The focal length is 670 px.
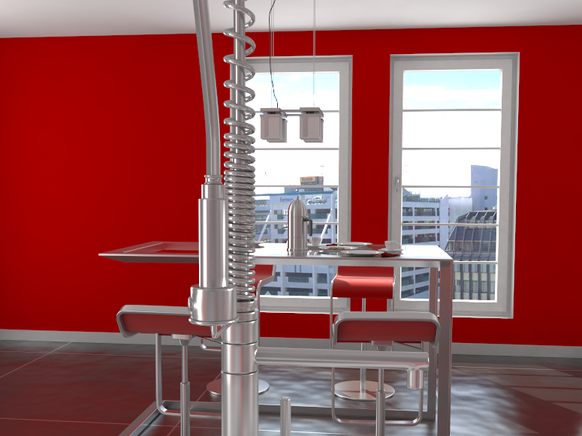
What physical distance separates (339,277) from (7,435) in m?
2.16

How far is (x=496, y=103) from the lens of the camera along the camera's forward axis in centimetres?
536

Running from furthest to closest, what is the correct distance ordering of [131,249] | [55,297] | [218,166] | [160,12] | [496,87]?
[55,297] → [496,87] → [160,12] → [131,249] → [218,166]

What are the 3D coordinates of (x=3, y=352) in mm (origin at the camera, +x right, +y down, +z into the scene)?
(-2320, 1085, 5374)

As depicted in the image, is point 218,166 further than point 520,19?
No

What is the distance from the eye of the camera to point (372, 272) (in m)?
4.46

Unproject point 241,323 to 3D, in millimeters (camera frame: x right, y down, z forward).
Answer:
(-53, 112, 705)

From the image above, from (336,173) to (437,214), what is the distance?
899 mm

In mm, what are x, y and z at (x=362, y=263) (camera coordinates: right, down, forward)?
(338, 214, 3149)

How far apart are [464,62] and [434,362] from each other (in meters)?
2.68

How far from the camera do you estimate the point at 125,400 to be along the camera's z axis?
414 cm

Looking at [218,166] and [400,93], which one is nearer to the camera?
[218,166]

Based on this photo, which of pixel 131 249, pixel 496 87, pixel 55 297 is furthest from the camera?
pixel 55 297

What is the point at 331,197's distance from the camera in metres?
5.56

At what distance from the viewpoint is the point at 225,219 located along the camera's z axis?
1.96ft

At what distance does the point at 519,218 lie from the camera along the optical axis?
5253 mm

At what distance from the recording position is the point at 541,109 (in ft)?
17.1

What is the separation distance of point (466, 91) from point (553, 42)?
738 millimetres

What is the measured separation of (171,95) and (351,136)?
1.53 m

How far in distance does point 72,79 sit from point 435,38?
9.89 feet

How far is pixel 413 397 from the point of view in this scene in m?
4.21

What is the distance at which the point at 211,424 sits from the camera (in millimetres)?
3716
